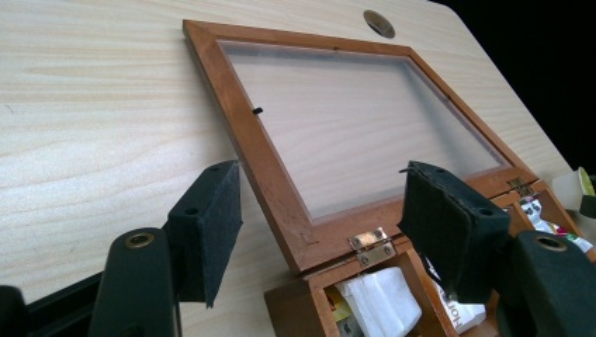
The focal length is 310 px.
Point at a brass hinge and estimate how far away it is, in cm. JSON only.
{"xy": [371, 243], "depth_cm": 15.2}
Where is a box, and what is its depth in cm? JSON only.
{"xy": [340, 108], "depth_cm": 27.1}
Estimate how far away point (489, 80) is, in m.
0.46
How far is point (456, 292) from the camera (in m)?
0.08
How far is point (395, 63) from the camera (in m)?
0.34
